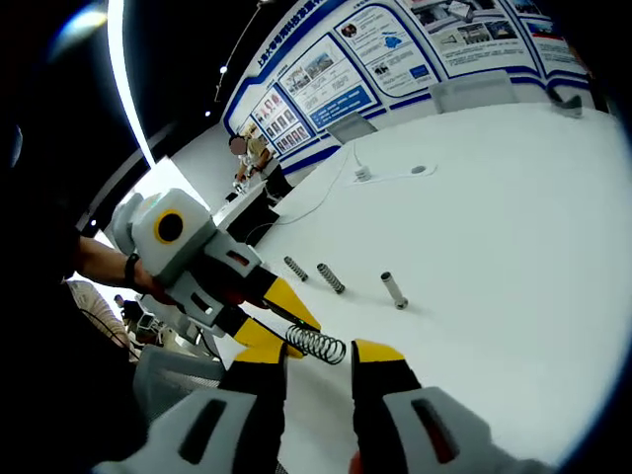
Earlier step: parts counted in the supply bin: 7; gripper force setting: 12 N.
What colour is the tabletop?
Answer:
White
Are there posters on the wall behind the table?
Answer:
Yes, there are.
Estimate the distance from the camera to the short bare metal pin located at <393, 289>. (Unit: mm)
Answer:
210 mm
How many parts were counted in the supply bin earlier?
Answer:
7 parts
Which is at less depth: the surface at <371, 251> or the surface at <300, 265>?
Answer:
the surface at <371, 251>
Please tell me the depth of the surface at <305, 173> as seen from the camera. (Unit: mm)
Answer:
3711 mm
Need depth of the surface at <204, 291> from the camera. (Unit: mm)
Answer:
147 mm
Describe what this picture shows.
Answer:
Two grippers work over a white table, with a metal coil held at their tips, a few small metal parts lying nearby, and display boards on the wall behind.
